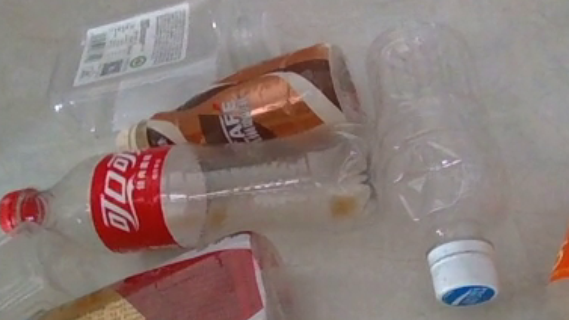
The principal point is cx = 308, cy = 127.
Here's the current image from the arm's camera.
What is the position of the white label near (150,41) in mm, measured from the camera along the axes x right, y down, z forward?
(-114, -62, 426)
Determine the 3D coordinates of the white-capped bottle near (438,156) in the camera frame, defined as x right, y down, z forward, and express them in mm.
(65, 14, 297)
